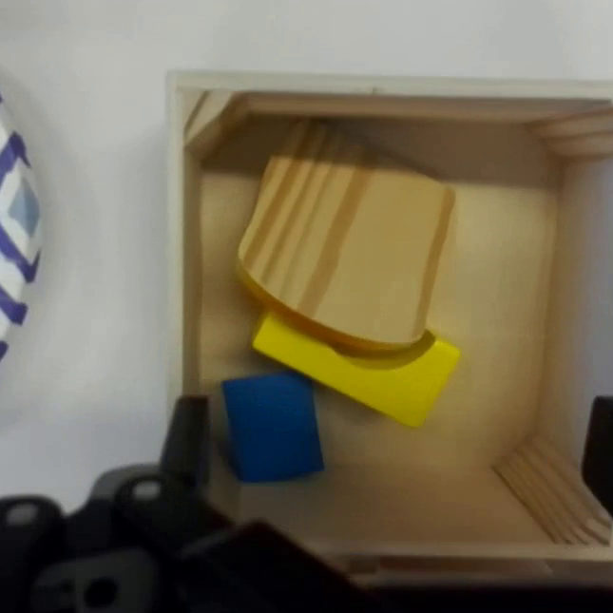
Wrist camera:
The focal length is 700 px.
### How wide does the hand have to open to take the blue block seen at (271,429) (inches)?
1.2 in

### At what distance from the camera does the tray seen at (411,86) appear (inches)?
The camera is 6.9 in from the tray seen at (411,86).

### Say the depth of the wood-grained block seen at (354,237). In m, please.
Somewhere near 0.212 m.

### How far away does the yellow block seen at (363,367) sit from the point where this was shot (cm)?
Roughly 21.7 cm from the viewpoint.

